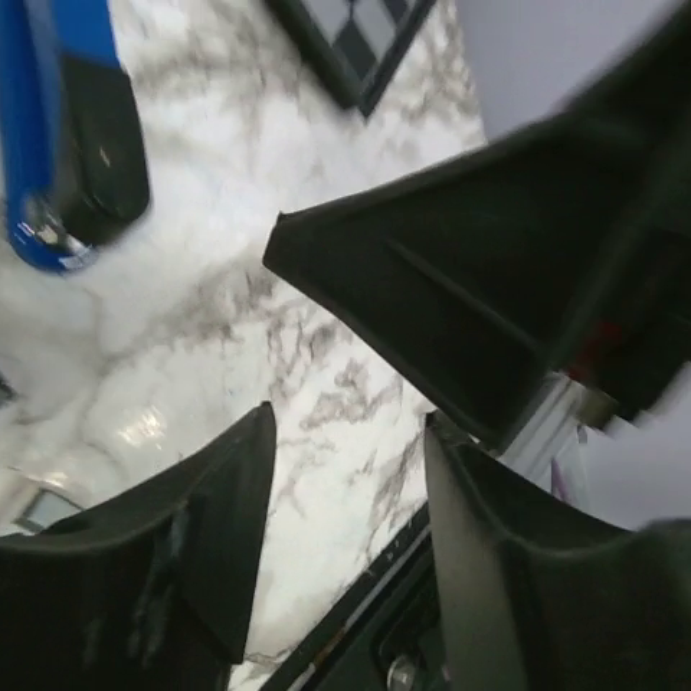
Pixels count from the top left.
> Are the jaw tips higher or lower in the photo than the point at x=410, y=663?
higher
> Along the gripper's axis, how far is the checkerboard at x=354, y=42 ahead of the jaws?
31.0 centimeters
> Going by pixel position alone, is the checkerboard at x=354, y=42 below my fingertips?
no
